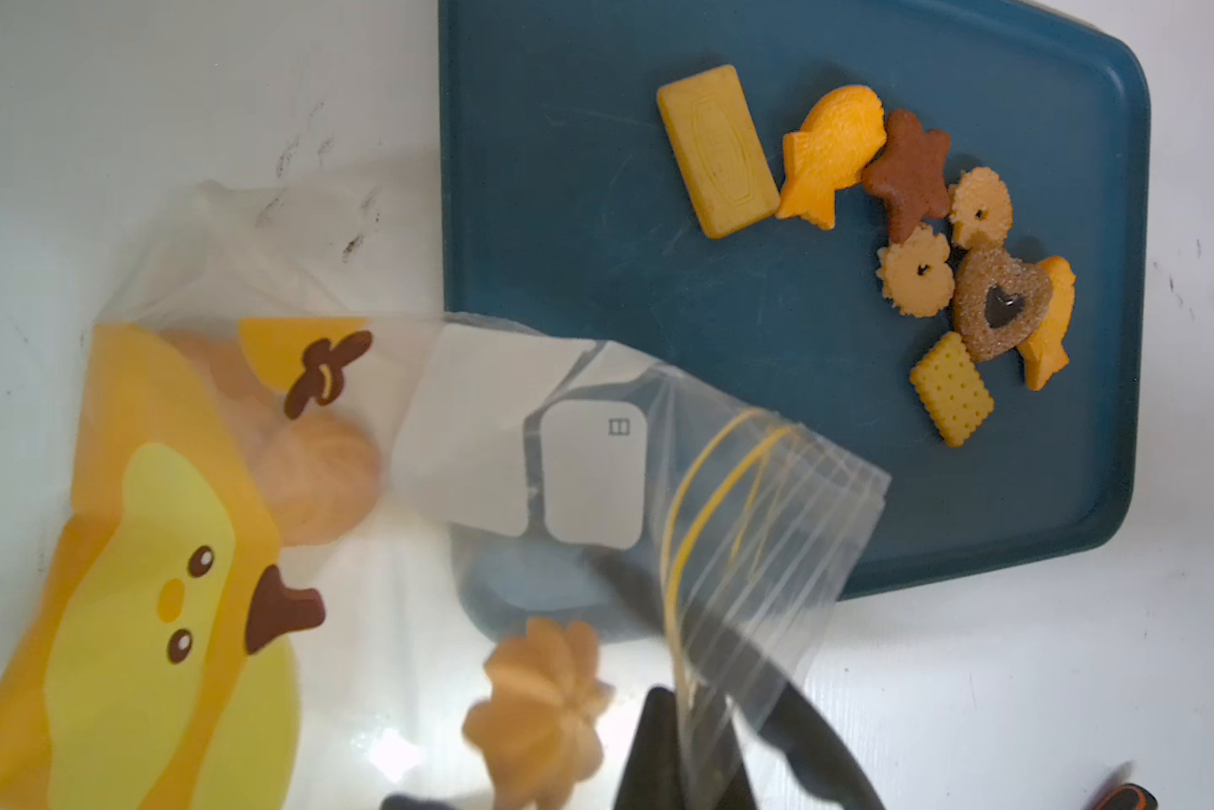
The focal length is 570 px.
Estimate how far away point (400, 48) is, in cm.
18.8
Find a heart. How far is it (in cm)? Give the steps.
Pixel: (1001, 294)
Endpoints: (975, 247), (1022, 341)
Size in the image = sqrt((1022 - 975)^2 + (341 - 247)^2) = 105 px
Physical size: about 4.9 cm
Distance = focal length * physical size / size in the image = 570 * 4.9 / 105 = 26.6 cm
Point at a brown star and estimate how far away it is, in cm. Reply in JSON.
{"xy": [905, 181], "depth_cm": 24.5}
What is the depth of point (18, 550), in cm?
15.8
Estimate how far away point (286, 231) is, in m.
0.178
